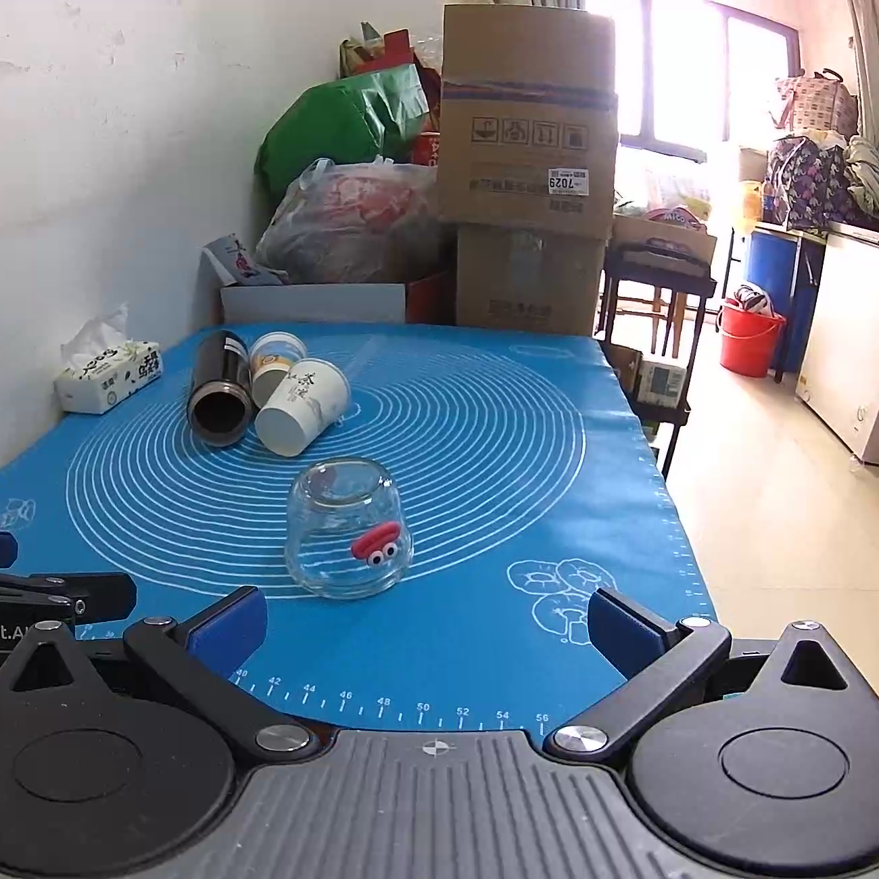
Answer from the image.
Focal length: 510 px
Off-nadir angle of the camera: 62°
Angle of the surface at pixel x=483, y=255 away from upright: 3°
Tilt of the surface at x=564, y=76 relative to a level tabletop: 88°
